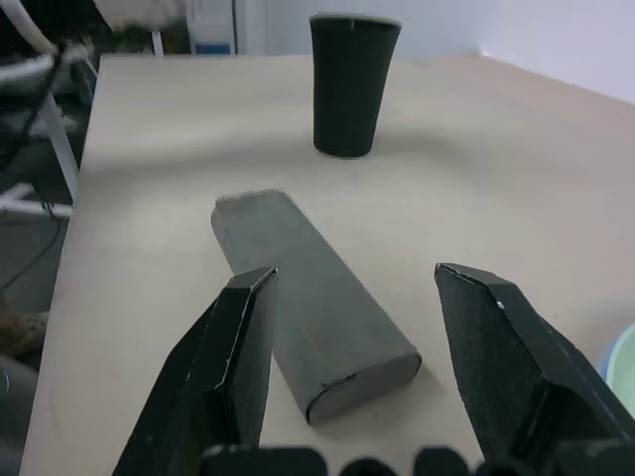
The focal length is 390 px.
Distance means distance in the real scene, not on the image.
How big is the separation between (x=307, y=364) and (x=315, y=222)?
0.13 meters

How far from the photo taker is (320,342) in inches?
6.04

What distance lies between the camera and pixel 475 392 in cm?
7.8

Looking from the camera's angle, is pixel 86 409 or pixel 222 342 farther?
pixel 86 409

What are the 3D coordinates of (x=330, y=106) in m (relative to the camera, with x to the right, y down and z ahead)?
(0.016, -0.111, 0.330)

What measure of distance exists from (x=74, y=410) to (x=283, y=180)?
0.672 feet

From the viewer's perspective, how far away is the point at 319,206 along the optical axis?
281 mm

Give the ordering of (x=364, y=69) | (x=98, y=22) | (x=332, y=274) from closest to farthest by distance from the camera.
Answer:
(x=332, y=274)
(x=98, y=22)
(x=364, y=69)

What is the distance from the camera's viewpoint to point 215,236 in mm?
245

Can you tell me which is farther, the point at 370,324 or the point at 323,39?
the point at 323,39

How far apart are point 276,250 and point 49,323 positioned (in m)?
0.12

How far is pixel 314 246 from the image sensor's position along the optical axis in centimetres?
20.8

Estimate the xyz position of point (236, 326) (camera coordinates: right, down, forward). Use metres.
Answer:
(-0.014, 0.016, 0.070)

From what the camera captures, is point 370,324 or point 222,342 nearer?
point 222,342

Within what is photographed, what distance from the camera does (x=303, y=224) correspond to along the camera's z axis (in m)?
0.22

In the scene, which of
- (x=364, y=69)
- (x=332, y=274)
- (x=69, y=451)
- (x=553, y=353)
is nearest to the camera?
(x=553, y=353)

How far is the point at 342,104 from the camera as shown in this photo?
0.33m

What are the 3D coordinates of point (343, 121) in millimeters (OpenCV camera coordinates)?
(27, -99, 332)

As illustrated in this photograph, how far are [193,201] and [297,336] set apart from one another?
15.7 centimetres

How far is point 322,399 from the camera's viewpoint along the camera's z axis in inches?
5.57

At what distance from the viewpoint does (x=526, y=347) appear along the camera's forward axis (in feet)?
0.21

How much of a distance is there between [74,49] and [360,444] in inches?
11.80

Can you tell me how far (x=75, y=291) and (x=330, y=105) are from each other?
23.5 cm
